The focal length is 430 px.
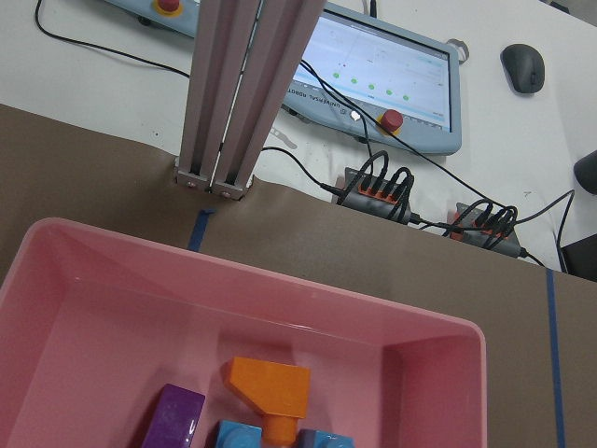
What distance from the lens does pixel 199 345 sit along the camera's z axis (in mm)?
360

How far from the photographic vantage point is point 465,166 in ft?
2.250

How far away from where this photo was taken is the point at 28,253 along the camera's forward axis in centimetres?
25.9

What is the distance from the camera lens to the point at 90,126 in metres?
0.520

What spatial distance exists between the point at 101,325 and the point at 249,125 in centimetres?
19.6

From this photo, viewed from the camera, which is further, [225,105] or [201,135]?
[201,135]

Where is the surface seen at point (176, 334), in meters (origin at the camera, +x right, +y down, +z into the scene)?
(-0.101, 0.089, 0.358)

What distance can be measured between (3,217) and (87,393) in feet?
0.522

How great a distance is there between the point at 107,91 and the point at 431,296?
45.8 cm

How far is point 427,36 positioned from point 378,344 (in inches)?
23.68

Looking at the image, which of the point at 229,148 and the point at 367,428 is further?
the point at 367,428

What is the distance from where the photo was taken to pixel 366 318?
1.139 ft

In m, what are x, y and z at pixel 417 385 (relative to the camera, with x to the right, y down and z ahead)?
(0.105, 0.141, 0.384)

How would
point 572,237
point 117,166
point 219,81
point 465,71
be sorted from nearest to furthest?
1. point 219,81
2. point 117,166
3. point 572,237
4. point 465,71

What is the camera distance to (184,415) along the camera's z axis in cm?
31.1

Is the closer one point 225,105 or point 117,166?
point 225,105

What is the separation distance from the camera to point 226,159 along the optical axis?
36.2cm

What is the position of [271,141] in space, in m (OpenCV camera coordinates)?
(-0.037, -0.116, 0.590)

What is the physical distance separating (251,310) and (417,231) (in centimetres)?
21.3

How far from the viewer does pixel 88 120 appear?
0.522 m

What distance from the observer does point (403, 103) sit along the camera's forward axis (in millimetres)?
650

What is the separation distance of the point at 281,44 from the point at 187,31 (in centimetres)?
39.6

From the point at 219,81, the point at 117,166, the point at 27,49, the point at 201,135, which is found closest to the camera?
the point at 219,81
